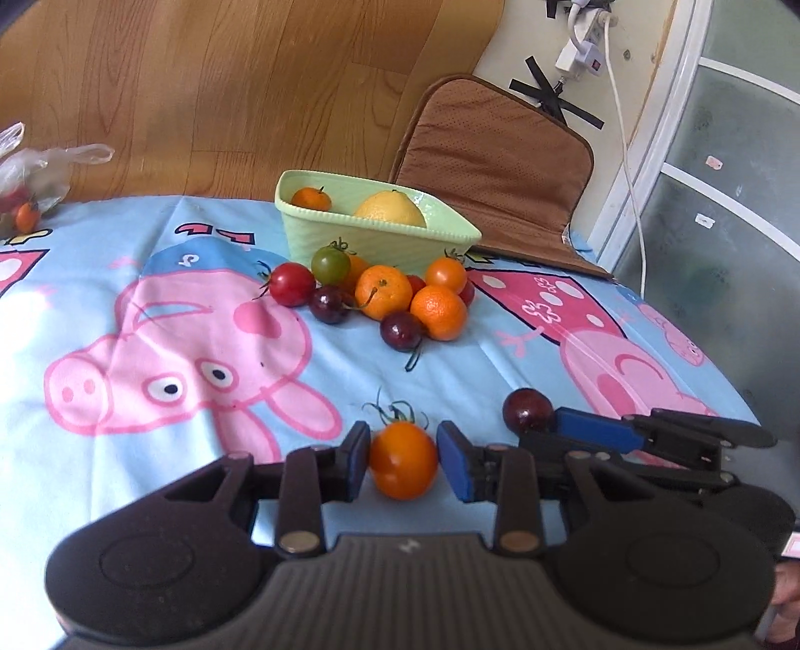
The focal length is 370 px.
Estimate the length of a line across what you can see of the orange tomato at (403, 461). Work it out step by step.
Real size ≈ 3.2 cm
Opposite edges: (400, 420), (406, 500)
Apparent size = √((406 - 400)² + (500 - 420)²) = 80 px
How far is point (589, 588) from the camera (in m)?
0.04
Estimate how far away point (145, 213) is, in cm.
29.1
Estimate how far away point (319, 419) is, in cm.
16.7
